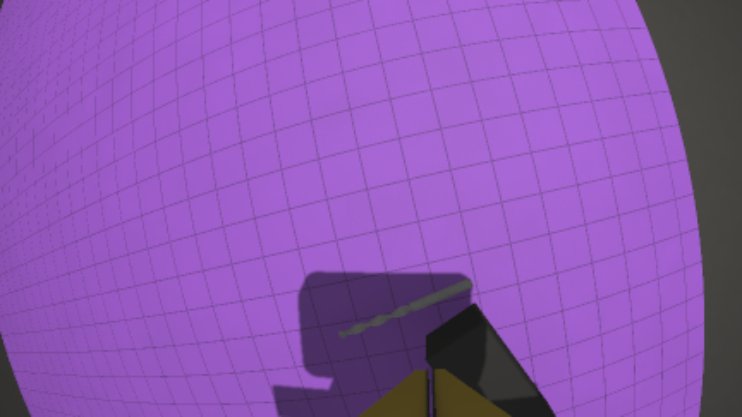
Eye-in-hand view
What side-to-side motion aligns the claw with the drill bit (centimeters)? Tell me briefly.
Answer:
0.8 cm to the left or so.
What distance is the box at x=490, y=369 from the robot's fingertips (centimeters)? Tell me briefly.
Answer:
Close to 3.6 cm.
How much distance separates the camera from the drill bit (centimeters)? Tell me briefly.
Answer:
Roughly 16.0 cm from the viewpoint.
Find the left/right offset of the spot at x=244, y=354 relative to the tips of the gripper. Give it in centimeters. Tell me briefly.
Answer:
9.7 cm to the left.
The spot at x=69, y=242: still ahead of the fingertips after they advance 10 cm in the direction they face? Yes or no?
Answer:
no
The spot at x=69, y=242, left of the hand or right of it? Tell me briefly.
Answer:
I'd say left.
